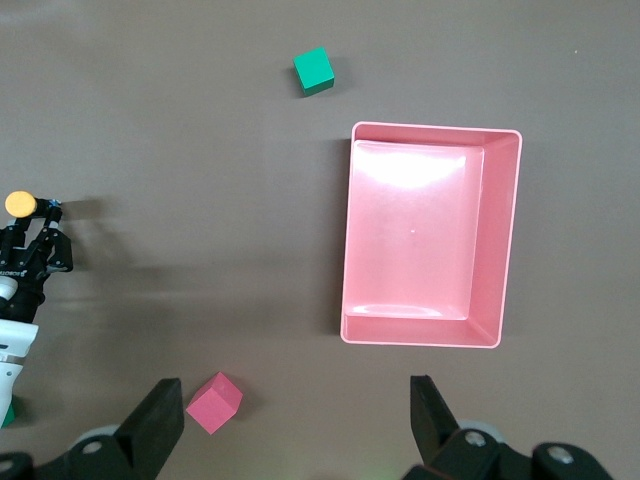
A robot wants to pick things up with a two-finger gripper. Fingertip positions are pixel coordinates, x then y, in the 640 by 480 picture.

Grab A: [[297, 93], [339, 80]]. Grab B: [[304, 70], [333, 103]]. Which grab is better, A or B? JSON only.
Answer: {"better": "A", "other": "finger_hits_object"}

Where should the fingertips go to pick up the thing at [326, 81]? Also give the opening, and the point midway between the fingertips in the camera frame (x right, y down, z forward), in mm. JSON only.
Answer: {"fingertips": [[293, 82], [334, 66]], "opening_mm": 69, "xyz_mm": [-13, -261, 601]}

